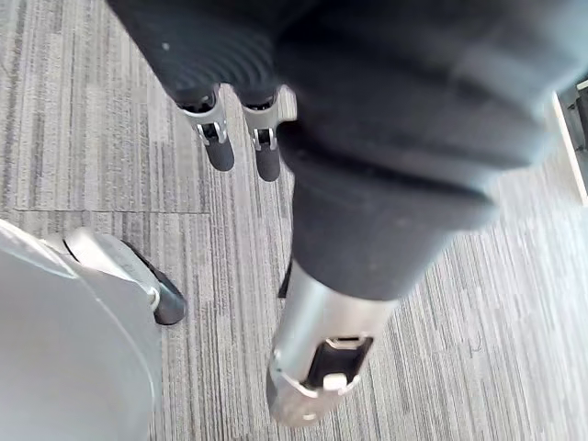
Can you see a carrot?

No

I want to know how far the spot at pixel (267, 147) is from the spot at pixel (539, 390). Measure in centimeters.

177.2 cm

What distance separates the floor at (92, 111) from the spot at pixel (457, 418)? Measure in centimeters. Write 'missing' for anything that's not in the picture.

128.8 cm

